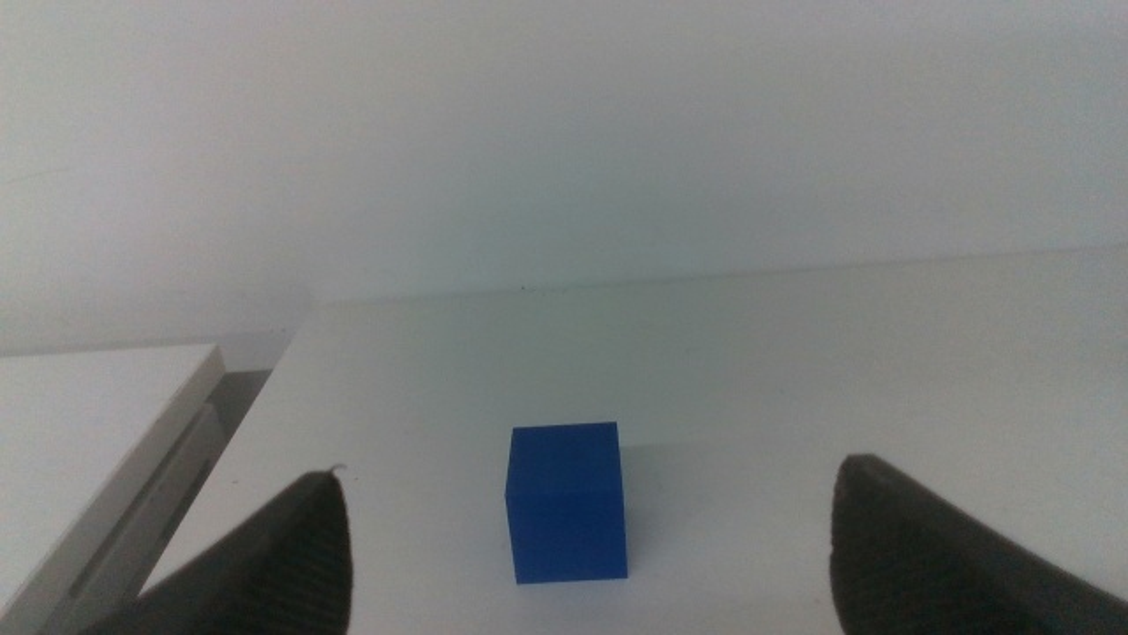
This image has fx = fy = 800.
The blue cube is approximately 4.9 cm in width.
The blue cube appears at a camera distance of 33.7 cm.
